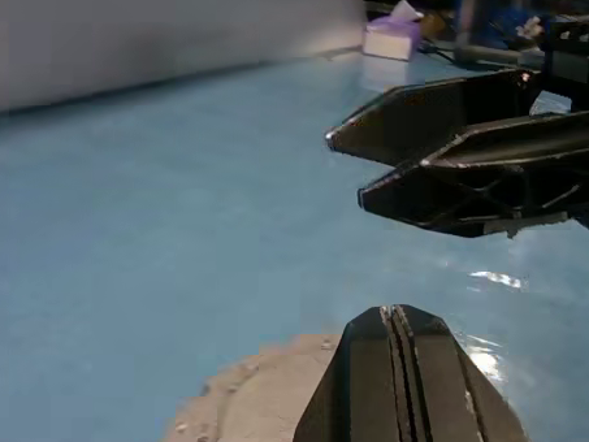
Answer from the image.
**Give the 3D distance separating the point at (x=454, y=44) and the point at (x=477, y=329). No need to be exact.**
Approx. 30in

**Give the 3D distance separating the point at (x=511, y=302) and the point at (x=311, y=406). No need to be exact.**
Approx. 10in

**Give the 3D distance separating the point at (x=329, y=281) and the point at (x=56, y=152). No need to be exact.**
Approx. 11in

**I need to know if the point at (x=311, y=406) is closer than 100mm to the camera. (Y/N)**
Y

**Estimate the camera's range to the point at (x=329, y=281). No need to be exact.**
Approx. 12in

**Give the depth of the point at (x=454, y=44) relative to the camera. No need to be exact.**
Approx. 36in

